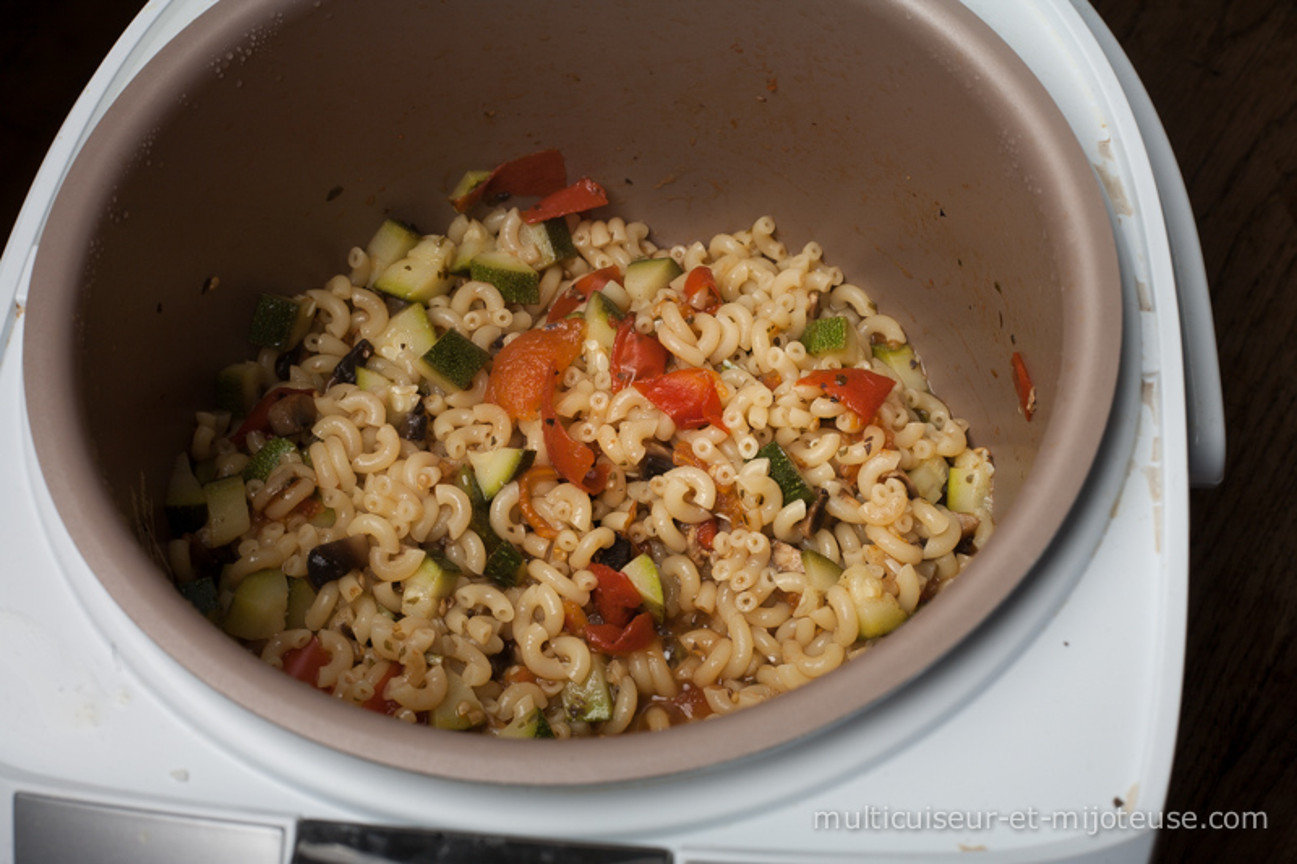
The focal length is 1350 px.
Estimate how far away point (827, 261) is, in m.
0.337
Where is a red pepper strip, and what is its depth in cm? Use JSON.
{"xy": [571, 451], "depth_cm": 30.3}
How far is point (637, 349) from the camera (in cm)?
31.4
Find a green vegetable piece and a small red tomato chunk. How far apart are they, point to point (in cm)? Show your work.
Green vegetable piece: at (420, 271), depth ≈ 32.7 cm
Small red tomato chunk: at (851, 389), depth ≈ 30.3 cm
Gap in the image plane ≈ 10.5 cm
Depth gap = 32.7 - 30.3 = 2.4 cm
Straight-line distance = √(gap in the image plane² + depth gap²) = √(10.5² + 2.4²) = 10.8 cm
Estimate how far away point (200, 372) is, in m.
0.304
